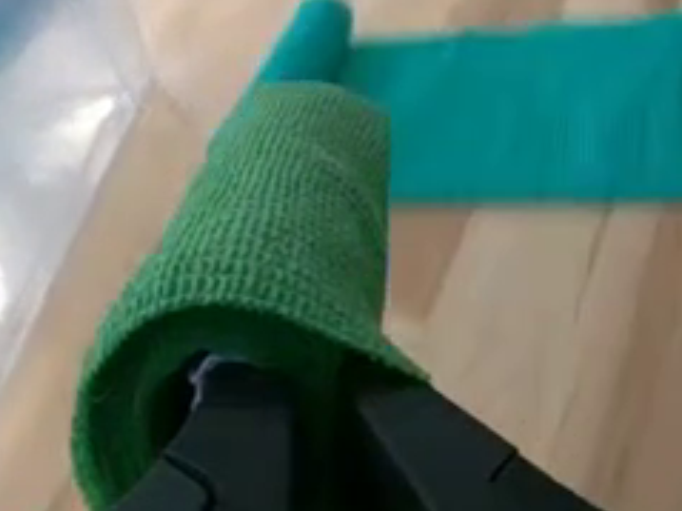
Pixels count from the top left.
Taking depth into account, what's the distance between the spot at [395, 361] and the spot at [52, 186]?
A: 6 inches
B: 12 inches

B

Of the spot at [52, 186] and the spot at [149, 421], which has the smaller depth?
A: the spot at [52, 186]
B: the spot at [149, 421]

B

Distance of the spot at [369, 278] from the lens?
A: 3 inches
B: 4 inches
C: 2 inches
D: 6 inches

B

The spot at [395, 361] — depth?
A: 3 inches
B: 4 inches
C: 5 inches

B

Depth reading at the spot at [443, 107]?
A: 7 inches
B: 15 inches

B

